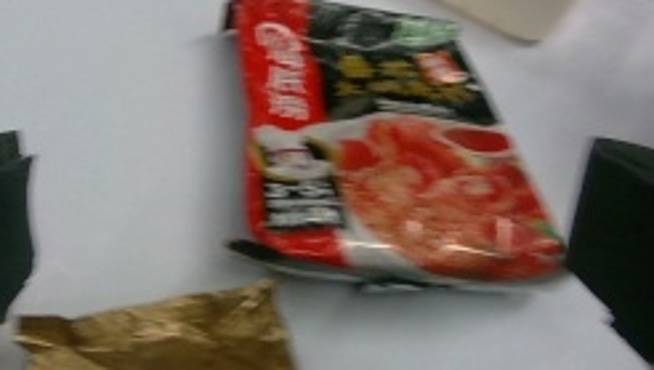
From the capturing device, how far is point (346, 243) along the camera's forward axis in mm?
219

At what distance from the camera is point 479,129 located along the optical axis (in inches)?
12.00

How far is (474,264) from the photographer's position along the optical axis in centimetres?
23.5

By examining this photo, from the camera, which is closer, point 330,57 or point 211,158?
point 211,158

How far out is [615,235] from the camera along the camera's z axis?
0.282 ft

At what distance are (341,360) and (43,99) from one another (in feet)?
0.627

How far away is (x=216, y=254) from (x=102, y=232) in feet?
0.161

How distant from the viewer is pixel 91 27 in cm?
32.5

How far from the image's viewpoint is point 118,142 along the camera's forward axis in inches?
10.66

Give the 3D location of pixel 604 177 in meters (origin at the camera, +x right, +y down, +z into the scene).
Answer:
(0.038, -0.001, 0.087)

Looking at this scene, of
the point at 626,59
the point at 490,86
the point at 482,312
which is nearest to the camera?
the point at 482,312

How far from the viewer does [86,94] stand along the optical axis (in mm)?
287

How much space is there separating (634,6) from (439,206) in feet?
1.285

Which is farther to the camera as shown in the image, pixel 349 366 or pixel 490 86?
pixel 490 86

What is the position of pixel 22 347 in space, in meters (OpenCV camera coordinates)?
(-0.097, 0.052, 0.177)

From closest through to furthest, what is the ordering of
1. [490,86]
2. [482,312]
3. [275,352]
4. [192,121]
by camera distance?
[275,352]
[482,312]
[192,121]
[490,86]

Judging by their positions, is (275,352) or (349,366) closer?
(275,352)

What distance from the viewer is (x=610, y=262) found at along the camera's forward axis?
3.44 inches

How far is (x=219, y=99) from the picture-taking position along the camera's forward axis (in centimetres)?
31.1

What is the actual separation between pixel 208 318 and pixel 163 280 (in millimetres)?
34

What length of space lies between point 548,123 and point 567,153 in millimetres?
24

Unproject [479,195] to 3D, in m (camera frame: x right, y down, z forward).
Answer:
(0.062, 0.004, 0.252)

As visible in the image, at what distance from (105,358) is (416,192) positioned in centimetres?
13.4
